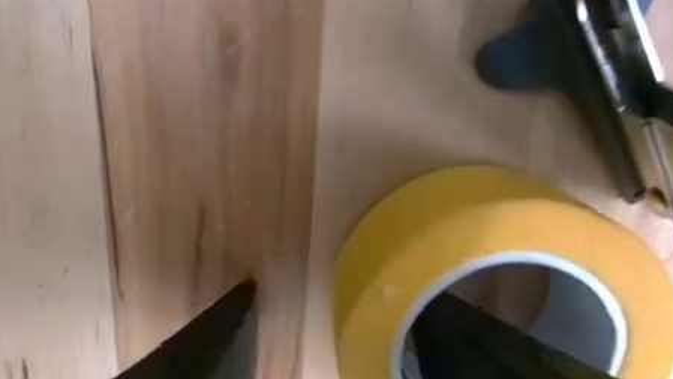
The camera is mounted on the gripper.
Q1. What's the depth to the black staple remover at (616, 69)?
A1. 8.9 cm

Q2. Find the distance between the yellow tape roll at (511, 309) and the camera.
A2. 11.3 cm

Q3. Say the depth of pixel (385, 68).
A3. 9.4 cm

Q4. I need to know if pixel (147, 56) is closer than 21 cm to the camera.
A4. Yes

Q5. Please report the distance between the lens and pixel (317, 101).
A5. 9.5 cm

